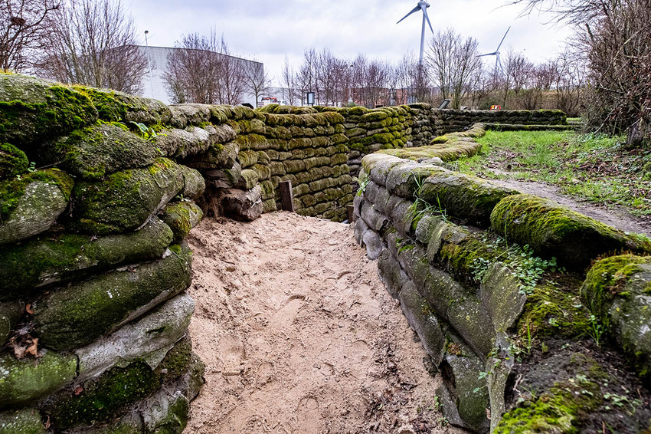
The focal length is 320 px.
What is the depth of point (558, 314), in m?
1.226
